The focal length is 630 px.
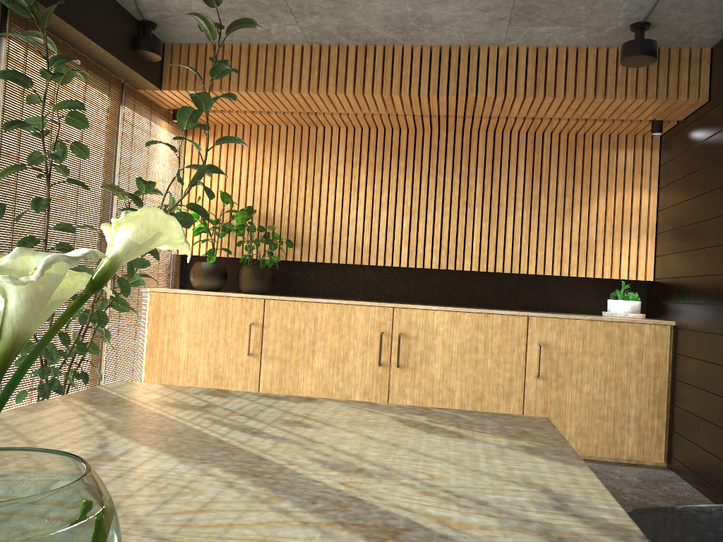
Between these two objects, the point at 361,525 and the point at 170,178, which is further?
the point at 170,178

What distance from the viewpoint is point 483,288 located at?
6505 millimetres

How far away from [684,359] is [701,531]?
157 inches

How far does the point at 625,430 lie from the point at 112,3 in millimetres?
5498

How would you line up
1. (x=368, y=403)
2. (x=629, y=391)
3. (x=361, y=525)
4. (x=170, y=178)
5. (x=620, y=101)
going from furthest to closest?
(x=170, y=178) → (x=629, y=391) → (x=620, y=101) → (x=368, y=403) → (x=361, y=525)

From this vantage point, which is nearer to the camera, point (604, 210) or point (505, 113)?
point (505, 113)

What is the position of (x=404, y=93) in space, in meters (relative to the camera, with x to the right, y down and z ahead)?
(0.36, -1.51, 5.34)

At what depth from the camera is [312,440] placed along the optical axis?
1885 millimetres

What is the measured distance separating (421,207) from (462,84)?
4.88 ft

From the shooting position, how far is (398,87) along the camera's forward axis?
5.34 metres

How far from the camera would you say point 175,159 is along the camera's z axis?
259 inches

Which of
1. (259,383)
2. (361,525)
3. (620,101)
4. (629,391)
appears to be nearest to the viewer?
(361,525)

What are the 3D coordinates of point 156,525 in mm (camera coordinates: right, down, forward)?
(-382, 474, 1167)

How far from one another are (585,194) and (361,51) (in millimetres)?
2619

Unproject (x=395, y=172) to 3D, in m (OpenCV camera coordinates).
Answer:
(0.35, -1.02, 6.47)

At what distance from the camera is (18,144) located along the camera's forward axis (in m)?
4.19

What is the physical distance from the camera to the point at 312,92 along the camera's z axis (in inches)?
214

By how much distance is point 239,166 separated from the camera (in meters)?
6.69

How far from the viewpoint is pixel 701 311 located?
194 inches

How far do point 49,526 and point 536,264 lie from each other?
19.8 feet

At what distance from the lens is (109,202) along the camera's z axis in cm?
535

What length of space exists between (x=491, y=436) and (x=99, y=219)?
4189mm

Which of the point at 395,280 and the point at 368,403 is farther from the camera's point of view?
the point at 395,280
